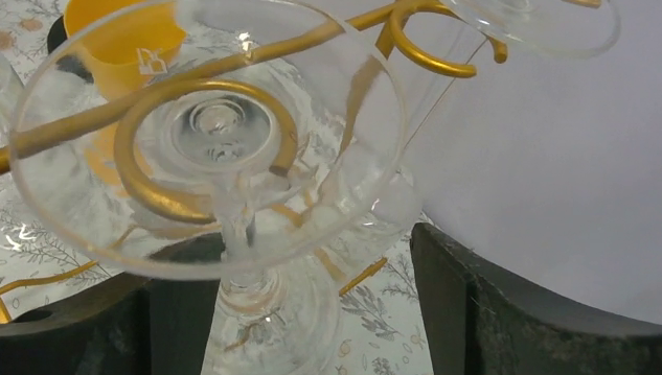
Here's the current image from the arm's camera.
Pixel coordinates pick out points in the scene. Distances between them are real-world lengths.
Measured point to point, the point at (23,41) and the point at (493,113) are 492 mm apart.
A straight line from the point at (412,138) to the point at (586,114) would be 175 mm long.
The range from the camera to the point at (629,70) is 312 mm.
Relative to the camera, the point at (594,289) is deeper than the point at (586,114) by 88 mm.
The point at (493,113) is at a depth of 402 mm.
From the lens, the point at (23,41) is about 474 mm away.
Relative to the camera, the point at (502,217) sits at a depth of 463 mm.
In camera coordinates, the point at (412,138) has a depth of 485 mm.
